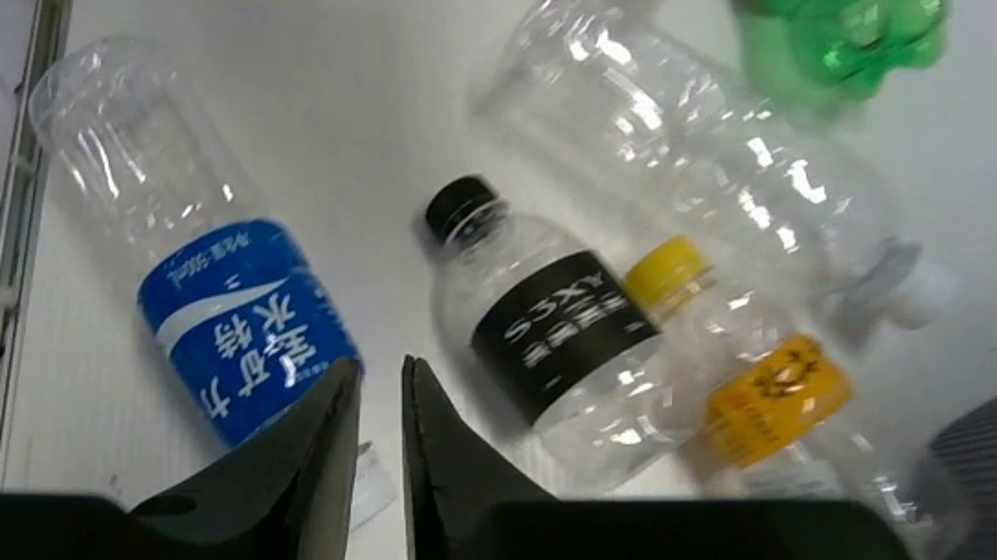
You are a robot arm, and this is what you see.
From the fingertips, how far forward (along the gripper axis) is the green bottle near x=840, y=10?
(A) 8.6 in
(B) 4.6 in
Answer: A
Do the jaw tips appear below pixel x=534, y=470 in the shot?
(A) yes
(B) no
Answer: B
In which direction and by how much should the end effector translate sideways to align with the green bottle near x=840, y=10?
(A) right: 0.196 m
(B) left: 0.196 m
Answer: A
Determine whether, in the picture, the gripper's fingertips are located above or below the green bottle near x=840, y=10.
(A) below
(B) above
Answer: A
